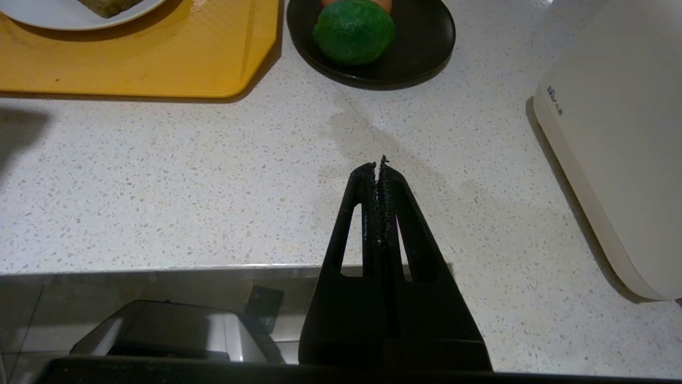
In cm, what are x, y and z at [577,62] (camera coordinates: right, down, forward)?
(20.7, -11.6, 29.7)

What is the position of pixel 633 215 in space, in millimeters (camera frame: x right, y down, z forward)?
(227, 16, 263)

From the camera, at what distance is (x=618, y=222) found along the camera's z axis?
0.906 ft

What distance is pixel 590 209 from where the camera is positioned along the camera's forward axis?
30.0cm

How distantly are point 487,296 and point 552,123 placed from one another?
18.0cm

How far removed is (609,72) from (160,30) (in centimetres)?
44.2

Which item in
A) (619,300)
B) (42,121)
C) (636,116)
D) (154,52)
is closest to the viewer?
(636,116)

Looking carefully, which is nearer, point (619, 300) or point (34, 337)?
point (619, 300)

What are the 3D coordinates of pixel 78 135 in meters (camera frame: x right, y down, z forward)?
(-0.243, -0.054, 0.315)

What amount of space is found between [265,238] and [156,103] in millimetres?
181

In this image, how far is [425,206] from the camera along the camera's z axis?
312 millimetres

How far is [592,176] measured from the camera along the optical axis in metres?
0.293

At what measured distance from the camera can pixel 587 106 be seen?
0.955 feet

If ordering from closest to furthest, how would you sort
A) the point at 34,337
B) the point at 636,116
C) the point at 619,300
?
the point at 636,116, the point at 619,300, the point at 34,337

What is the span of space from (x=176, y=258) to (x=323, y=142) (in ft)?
0.539

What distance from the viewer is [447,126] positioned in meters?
0.355

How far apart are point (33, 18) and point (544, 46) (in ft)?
1.896

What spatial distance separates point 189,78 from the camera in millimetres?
356

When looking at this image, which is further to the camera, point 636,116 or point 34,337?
point 34,337

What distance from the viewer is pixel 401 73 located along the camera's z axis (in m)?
0.365

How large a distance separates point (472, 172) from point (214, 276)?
0.252 metres

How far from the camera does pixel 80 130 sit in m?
0.318

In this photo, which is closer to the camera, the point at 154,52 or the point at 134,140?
the point at 134,140
